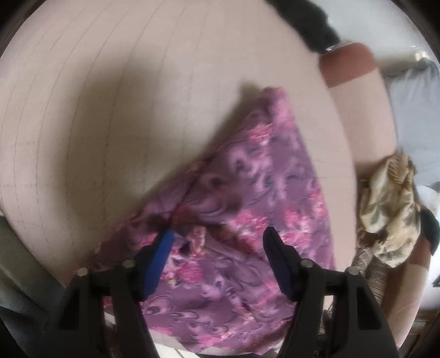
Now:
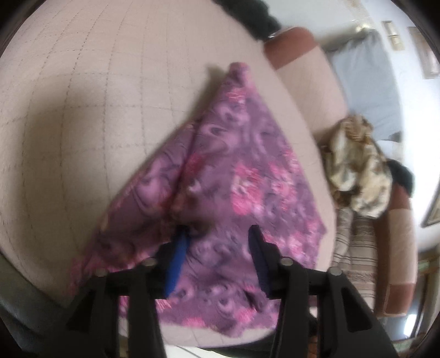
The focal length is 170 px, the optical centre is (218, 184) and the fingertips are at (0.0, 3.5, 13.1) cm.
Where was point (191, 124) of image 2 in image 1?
[198, 164]
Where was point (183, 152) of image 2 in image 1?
[178, 199]
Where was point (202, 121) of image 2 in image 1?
[211, 163]
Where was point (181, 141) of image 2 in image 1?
[179, 186]
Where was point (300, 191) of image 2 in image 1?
[316, 238]
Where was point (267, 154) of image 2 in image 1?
[286, 199]
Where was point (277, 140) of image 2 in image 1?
[305, 183]
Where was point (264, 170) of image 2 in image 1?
[275, 219]
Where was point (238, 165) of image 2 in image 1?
[242, 214]
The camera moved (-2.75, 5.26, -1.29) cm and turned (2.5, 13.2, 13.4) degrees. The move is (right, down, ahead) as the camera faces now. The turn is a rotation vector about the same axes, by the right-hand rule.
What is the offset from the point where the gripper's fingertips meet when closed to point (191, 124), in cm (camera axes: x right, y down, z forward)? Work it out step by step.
Match in image 1: (198, 164)
Lens distortion: small
Corrected for the turn = (198, 164) rotated by (-2.5, -13.2, -13.4) degrees = (153, 181)
Shift in y = 181 − 124 = 57 px
Pixels from centre = 181 − 184 = -3 px
Depth = (focal length × move down − pixels from centre × move ahead) / shift = (170 × 5.26 − (-3) × (-1.29)) / 57 = (894.2 − 3.87) / 57 = 890.33 / 57 = 15.6 cm
Right of the camera ≈ -2.6 cm
Down from the camera ≈ -5.8 cm
Offset = (right, down, depth) − fingertips = (-2.6, -5.8, 15.6) − (0.0, 3.5, 13.1) = (-2.6, -9.3, 2.5) cm
Between the fingers? no
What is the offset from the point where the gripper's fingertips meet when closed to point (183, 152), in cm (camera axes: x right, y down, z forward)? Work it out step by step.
Match in image 1: (178, 199)
Lens distortion: small
Corrected for the turn = (178, 199) rotated by (-2.5, -13.2, -13.4) degrees = (140, 223)
Shift in y = 223 − 152 = 71 px
Pixels from centre = 223 − 184 = 39 px
Depth = (focal length × move down − pixels from centre × move ahead) / shift = (170 × 5.26 − 39 × (-1.29)) / 71 = (894.2 − (-50.31)) / 71 = 944.51 / 71 = 13.3 cm
Right of the camera = (x − centre x) × depth / focal length = (183 − 218) × 13.3 / 170 = -2.7 cm
Down from the camera = (y − centre y) × depth / focal length = (152 − 184) × 13.3 / 170 = -2.5 cm
Offset = (right, down, depth) − fingertips = (-2.7, -2.5, 13.3) − (0.0, 3.5, 13.1) = (-2.7, -6.0, 0.2) cm
Between the fingers? no
